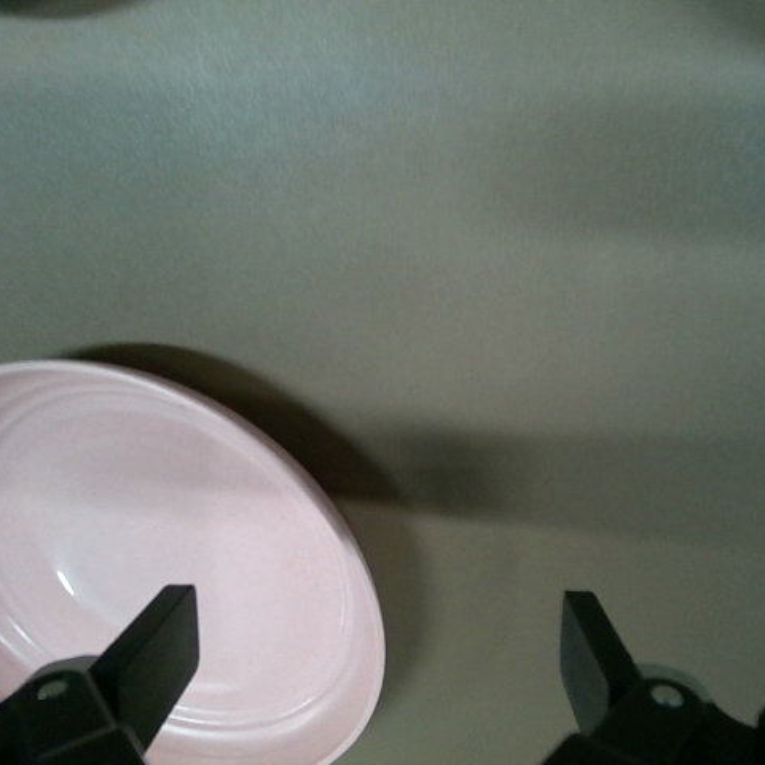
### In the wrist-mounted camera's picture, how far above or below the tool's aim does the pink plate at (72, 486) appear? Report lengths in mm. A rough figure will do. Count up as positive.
17

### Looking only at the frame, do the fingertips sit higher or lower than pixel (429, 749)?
higher

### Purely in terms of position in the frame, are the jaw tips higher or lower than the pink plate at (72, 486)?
lower

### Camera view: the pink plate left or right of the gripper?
left

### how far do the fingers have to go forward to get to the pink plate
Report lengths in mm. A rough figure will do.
77

